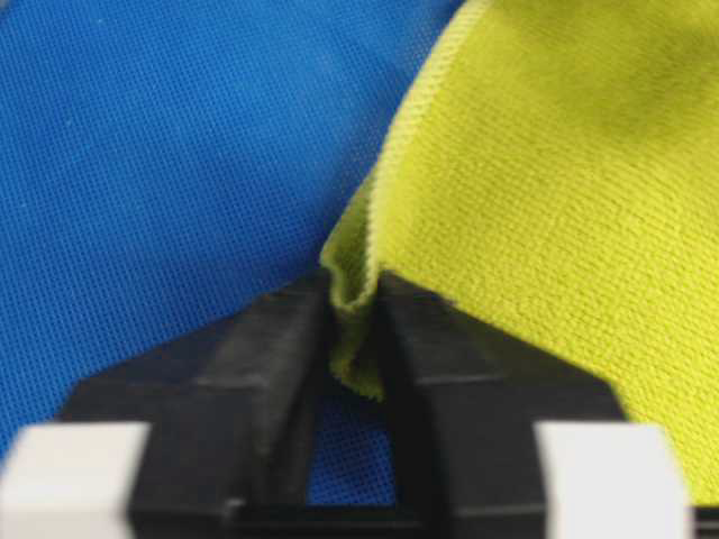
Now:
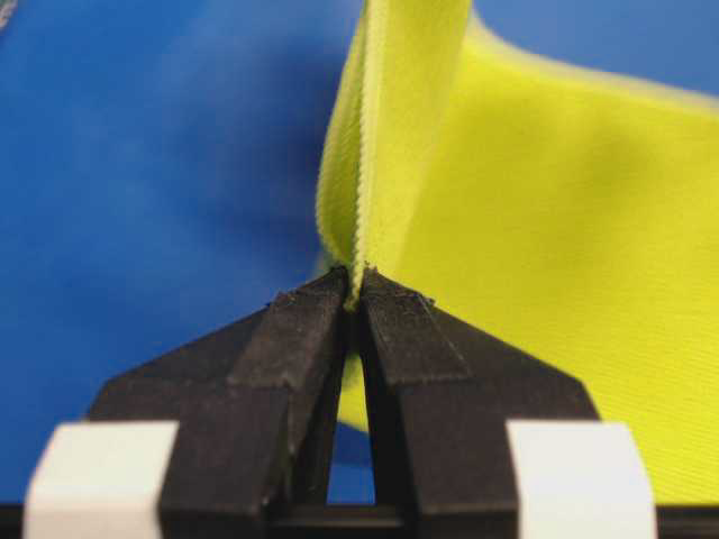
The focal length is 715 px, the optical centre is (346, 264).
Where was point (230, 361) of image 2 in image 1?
on the gripper
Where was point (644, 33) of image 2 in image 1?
out of view
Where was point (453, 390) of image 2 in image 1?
on the gripper
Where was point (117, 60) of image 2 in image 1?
out of view
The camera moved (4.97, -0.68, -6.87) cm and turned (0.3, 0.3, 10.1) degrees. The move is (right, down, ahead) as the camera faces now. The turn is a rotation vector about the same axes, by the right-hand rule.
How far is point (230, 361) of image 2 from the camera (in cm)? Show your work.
Same point in image 1: it moves with the camera, so can't triangulate
Depth by eye ≈ 8.9 cm
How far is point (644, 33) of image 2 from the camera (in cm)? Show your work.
Same point in image 1: out of view, so can't triangulate
Depth by eye ≈ 20.9 cm
